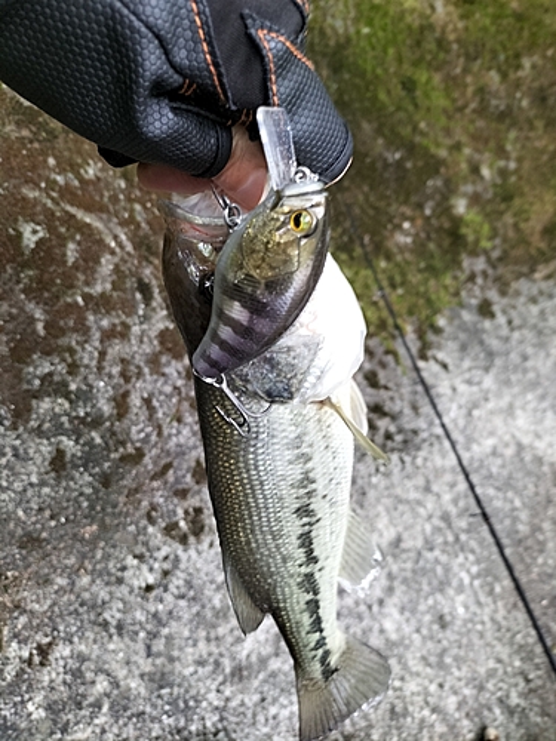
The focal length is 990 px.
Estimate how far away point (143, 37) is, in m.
0.235
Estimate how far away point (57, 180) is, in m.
0.381
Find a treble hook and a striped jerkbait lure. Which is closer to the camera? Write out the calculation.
Treble hook: pixel (236, 402), depth ≈ 29.5 cm
Striped jerkbait lure: pixel (264, 277), depth ≈ 25.1 cm
Comparison: 25.1 < 29.5
Closer: striped jerkbait lure
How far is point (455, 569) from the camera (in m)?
0.441
